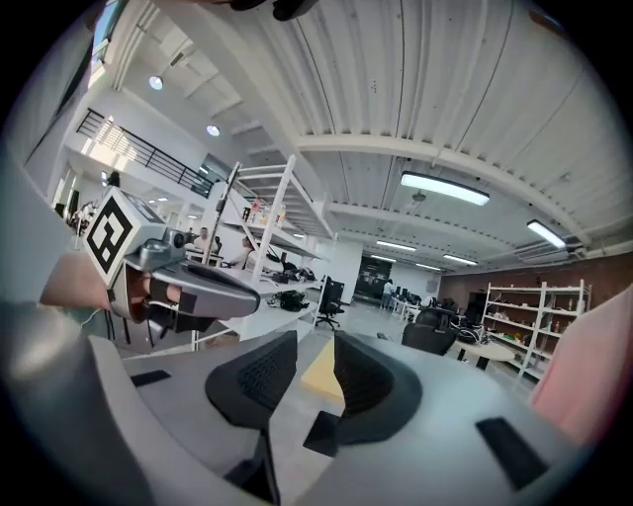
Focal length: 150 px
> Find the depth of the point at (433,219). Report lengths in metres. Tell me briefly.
Somewhere near 2.84 m.
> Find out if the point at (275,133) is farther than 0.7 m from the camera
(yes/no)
Yes
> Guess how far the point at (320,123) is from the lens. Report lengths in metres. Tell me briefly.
Somewhere near 1.45 m.
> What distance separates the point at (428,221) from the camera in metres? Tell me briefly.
2.88 m.
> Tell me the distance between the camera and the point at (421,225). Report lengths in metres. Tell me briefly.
The point at (421,225) sits about 2.93 m away.
